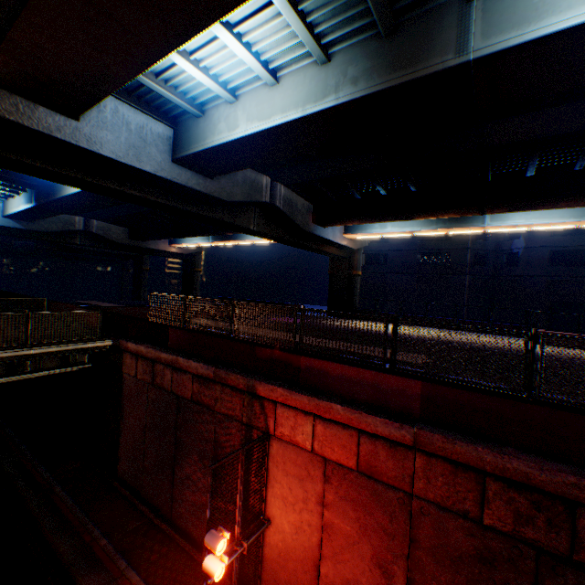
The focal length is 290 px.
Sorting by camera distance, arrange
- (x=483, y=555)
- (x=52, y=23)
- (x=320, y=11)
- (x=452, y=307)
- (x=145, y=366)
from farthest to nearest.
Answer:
(x=452, y=307) > (x=145, y=366) > (x=320, y=11) > (x=52, y=23) > (x=483, y=555)

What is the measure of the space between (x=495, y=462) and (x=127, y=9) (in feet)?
34.6

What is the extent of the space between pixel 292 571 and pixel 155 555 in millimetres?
5011

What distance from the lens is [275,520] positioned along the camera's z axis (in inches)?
316

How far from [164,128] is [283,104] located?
5.67 metres

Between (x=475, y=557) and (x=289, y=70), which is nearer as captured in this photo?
(x=475, y=557)

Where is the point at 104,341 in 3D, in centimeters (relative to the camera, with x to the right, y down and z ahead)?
(-826, 215, 1287)

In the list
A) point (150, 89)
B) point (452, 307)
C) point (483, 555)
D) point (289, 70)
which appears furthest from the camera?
point (452, 307)

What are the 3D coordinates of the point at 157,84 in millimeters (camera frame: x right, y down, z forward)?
(-4372, -6743, 9484)

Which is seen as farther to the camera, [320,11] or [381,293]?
[381,293]

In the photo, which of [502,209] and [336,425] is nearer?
[336,425]

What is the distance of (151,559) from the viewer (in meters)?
9.38

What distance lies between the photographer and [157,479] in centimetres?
1121

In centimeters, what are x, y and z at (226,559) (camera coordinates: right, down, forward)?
(-149, 603, 659)

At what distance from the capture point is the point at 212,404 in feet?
31.2

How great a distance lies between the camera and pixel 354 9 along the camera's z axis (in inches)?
266

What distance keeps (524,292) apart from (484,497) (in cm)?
3326

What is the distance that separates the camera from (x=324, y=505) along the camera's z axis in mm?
7195

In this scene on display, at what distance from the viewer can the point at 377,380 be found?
6699mm

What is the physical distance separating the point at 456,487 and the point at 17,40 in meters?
12.9

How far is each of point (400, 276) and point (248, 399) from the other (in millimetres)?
33591

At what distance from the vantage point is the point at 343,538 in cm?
692

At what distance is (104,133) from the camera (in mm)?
9922
